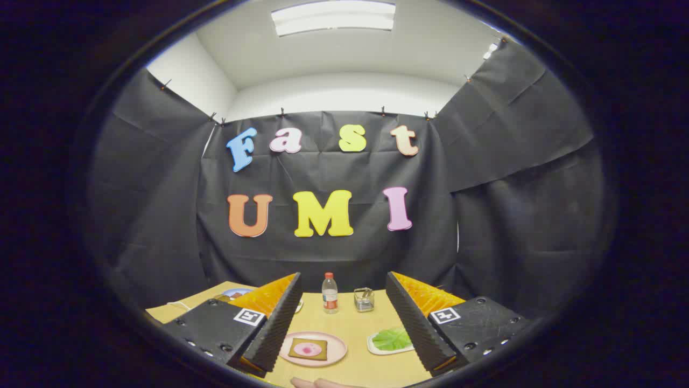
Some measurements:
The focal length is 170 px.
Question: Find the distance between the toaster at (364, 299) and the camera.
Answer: 59.3 centimeters.

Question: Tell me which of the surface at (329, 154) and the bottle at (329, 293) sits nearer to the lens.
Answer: The bottle at (329, 293).

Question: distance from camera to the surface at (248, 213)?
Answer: 96.5 centimeters.

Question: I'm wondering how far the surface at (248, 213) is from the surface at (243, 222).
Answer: 8.0 centimeters.

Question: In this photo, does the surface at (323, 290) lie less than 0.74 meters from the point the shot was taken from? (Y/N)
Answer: Y.

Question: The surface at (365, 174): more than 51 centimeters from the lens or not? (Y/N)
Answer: Y.

